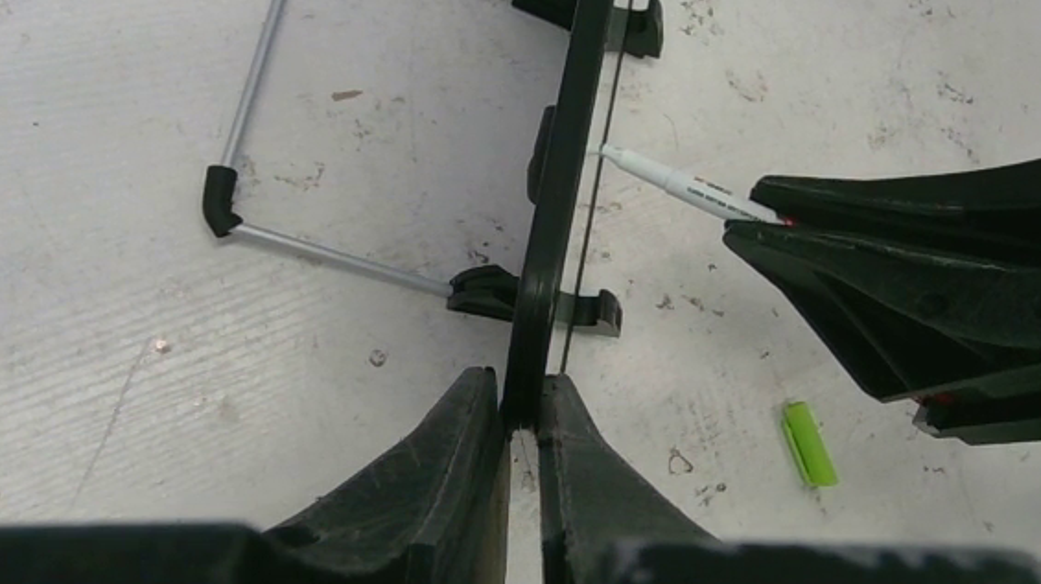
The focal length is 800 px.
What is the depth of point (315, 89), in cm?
32.1
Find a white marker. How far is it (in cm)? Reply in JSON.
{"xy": [686, 186], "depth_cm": 29.2}
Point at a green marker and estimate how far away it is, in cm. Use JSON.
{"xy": [798, 426], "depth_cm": 37.9}
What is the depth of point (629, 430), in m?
0.35
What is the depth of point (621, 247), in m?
0.37
